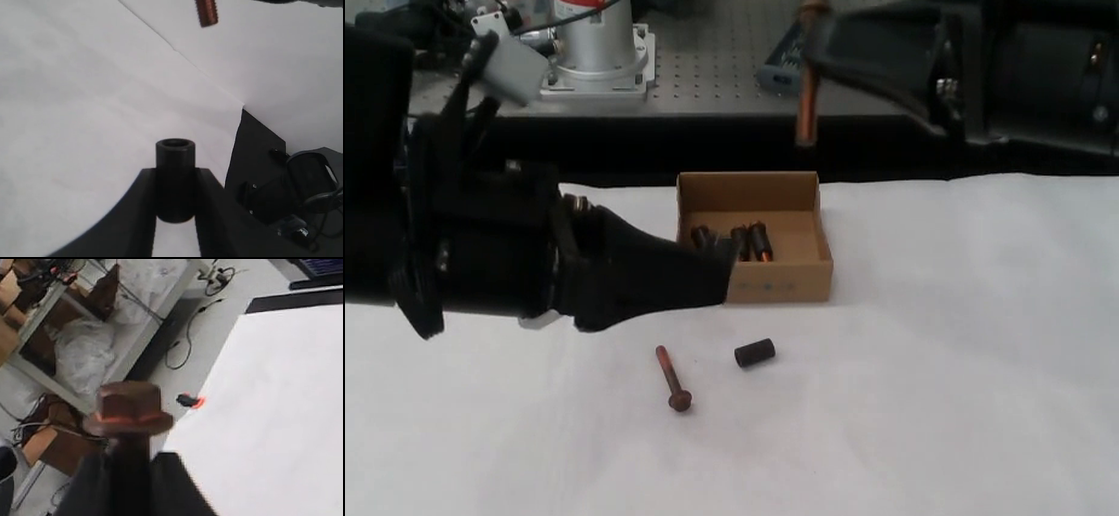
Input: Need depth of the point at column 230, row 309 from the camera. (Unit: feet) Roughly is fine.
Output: 8 ft
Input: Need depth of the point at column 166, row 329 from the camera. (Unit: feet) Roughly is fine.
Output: 9 ft
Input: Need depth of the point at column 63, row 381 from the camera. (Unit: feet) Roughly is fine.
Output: 9 ft
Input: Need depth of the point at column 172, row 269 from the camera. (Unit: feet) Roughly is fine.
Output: 8 ft
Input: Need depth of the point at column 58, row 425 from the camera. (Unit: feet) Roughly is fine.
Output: 8 ft
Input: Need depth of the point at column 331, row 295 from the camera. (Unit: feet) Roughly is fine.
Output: 2 ft
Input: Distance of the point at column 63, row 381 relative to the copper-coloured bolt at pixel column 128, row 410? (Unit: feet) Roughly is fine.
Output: 8 ft
